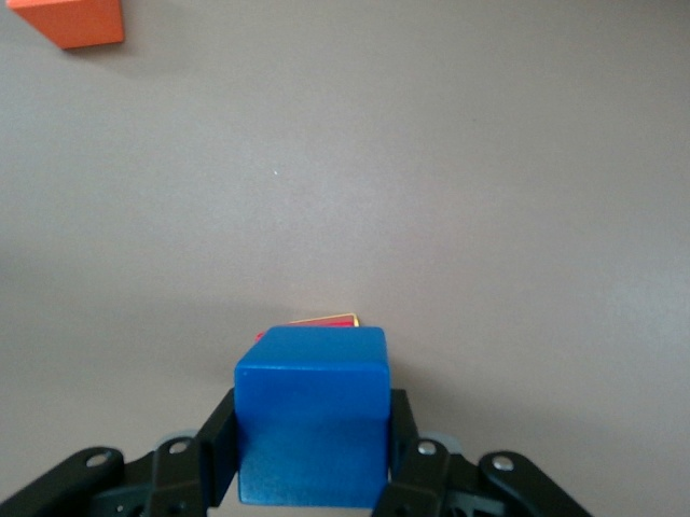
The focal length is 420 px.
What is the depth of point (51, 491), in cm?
9.7
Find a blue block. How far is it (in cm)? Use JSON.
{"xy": [313, 385], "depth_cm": 12.8}
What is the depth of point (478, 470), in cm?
10.9
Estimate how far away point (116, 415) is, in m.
0.297
